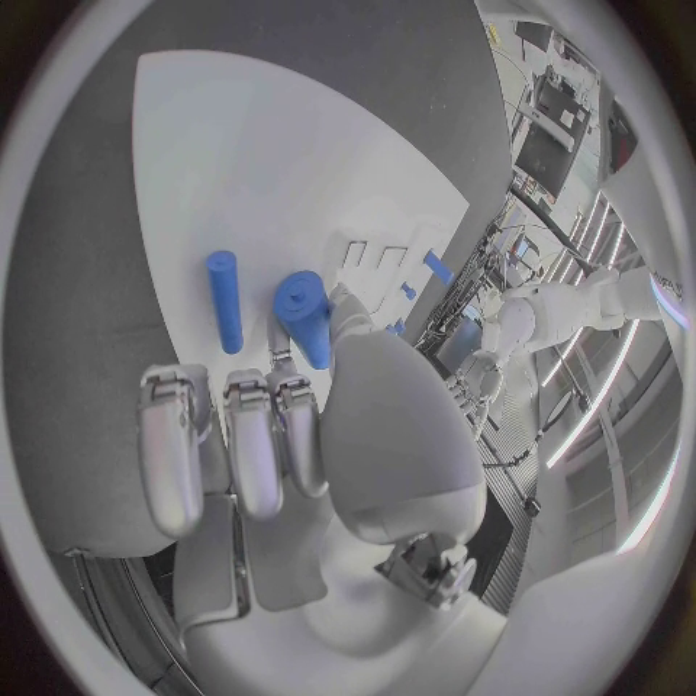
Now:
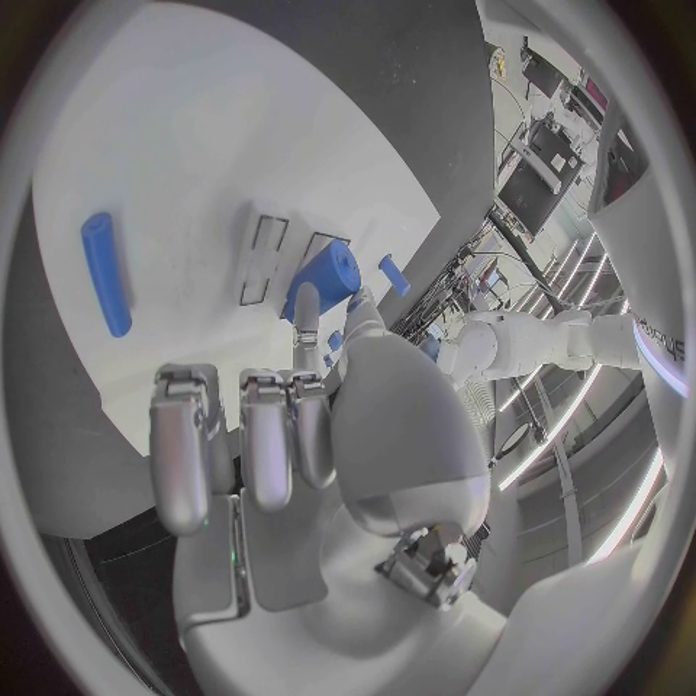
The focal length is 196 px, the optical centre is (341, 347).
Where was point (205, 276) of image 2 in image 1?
hidden
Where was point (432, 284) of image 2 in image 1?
[465, 266]
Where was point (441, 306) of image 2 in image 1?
[475, 286]
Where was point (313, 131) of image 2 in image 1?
[380, 167]
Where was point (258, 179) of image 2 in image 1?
[345, 210]
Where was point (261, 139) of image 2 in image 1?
[348, 181]
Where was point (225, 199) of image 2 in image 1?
[322, 229]
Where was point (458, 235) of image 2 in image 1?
[485, 216]
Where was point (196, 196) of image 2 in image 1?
[302, 229]
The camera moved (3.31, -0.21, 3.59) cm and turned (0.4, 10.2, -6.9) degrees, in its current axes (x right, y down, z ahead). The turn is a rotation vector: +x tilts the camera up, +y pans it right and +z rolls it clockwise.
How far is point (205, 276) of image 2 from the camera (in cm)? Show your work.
Match in image 1: hidden, so can't triangulate
Depth ~ 9.9 cm
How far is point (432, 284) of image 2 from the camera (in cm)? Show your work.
Match in image 1: (465, 266)
Lens distortion: too large to triangulate
Depth ~ 61.2 cm
